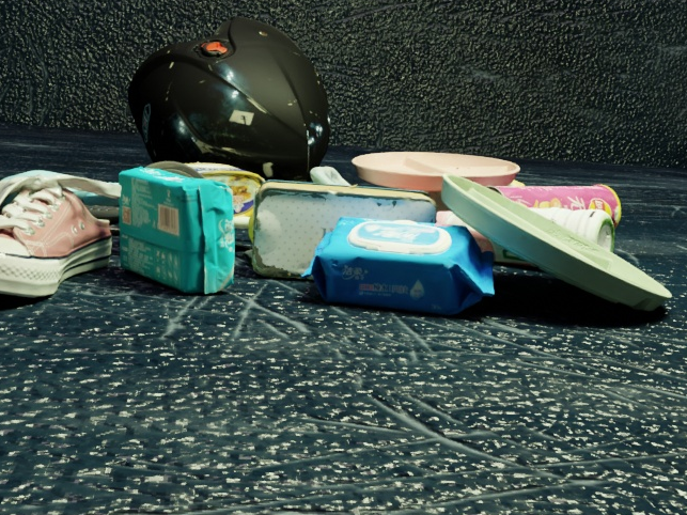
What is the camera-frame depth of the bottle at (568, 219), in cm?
106.6
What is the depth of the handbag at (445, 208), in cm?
142.6
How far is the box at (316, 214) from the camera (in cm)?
91.0
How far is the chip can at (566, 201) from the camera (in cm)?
128.0
